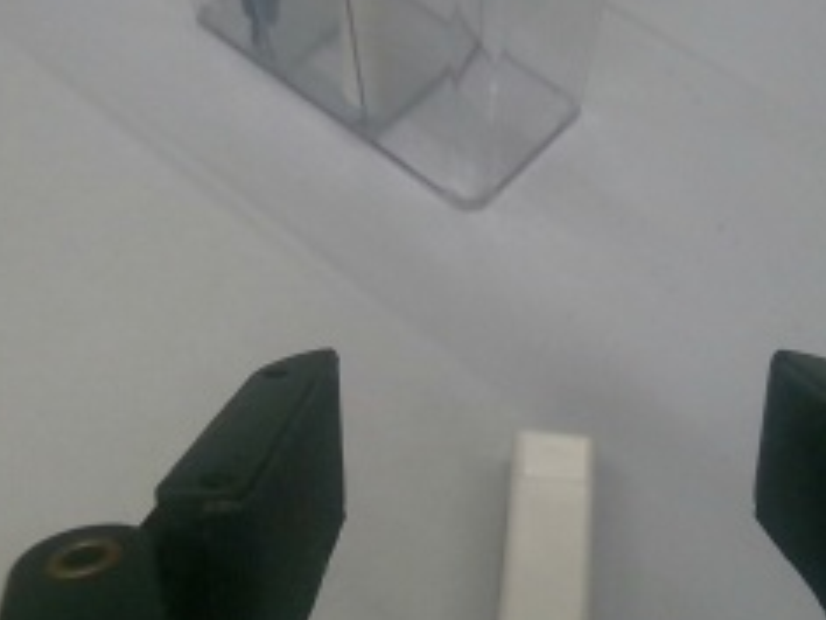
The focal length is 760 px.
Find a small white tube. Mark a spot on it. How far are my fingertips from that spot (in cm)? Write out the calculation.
Where the fingertips would meet: at (529, 401), depth: about 11.2 cm
Small white tube: at (540, 597), depth: about 16.2 cm
Forward = object depth - fingertip depth = 16.2 - 11.2 = 5.0 cm
Right of the fingertips: about 0.6 cm
Down from the fingertips: about 4.5 cm
Total distance = sqrt(forward^2 + right^2 + down^2) = sqrt(5.0^2 + 0.6^2 + 4.5^2) = 6.8 cm
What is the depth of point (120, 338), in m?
0.209
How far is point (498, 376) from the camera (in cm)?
20.8
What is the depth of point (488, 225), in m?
0.229
